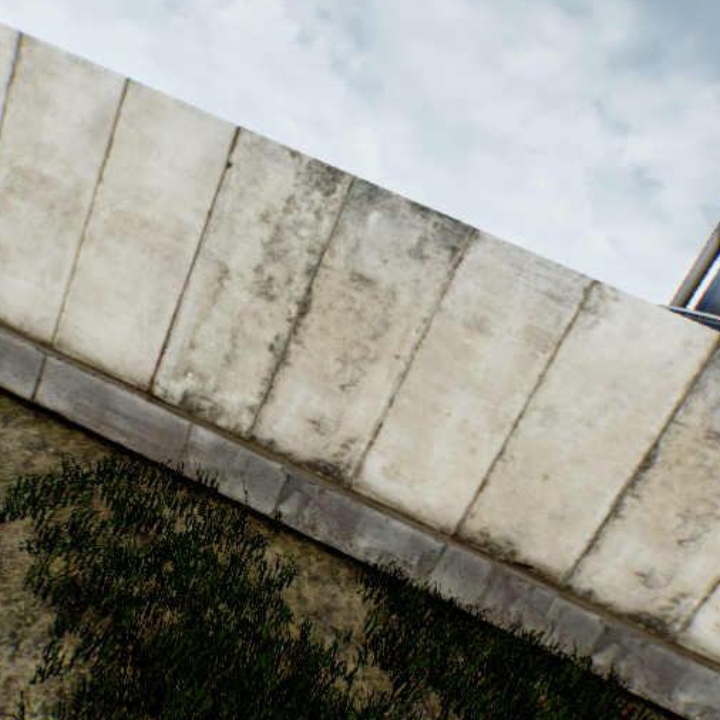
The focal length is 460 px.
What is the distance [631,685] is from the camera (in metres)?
4.95

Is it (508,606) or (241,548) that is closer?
(241,548)

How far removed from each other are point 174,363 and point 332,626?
3081 mm

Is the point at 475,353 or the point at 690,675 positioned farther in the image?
the point at 690,675

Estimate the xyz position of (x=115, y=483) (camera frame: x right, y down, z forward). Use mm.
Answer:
(-2583, 1301, 4624)

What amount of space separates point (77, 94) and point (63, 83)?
18 centimetres

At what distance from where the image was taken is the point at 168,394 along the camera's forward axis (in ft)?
16.1

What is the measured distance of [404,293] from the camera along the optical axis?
4536 millimetres

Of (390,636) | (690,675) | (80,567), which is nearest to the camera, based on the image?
(80,567)

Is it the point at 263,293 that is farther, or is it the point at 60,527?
the point at 263,293

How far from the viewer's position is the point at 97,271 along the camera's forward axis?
15.6 ft

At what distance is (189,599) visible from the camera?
3563 millimetres

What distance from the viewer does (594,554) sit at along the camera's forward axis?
189 inches

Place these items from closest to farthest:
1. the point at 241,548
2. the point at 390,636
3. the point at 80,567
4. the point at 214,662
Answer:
the point at 214,662 < the point at 80,567 < the point at 390,636 < the point at 241,548

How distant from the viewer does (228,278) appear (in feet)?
15.3

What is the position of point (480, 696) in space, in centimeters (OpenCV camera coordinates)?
(99, 278, 377)

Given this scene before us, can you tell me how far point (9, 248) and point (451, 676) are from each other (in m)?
6.17

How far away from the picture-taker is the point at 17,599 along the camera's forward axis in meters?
3.02

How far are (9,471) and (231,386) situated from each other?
2.21m

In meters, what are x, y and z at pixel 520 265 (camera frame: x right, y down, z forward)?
(1.49, -0.89, 4.41)

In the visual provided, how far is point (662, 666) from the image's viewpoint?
16.0 feet

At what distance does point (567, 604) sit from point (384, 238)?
4227mm

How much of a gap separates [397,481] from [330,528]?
3.02 ft
